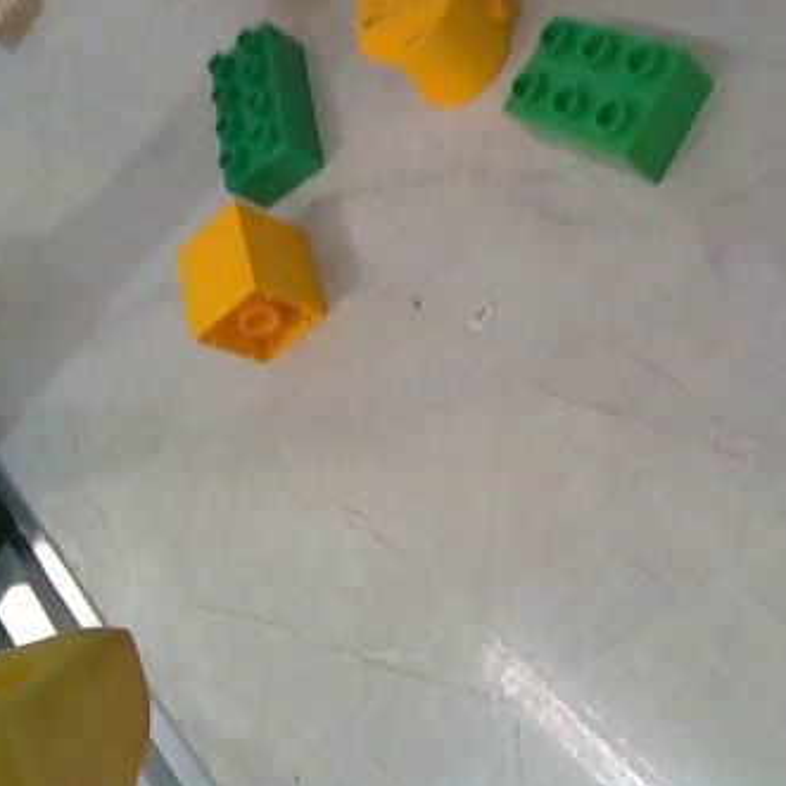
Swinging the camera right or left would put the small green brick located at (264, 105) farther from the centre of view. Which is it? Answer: right
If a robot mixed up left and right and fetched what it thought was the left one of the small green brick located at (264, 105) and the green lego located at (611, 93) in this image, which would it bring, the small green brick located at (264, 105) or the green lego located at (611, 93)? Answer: the green lego
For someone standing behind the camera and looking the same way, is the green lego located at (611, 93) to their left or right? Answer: right
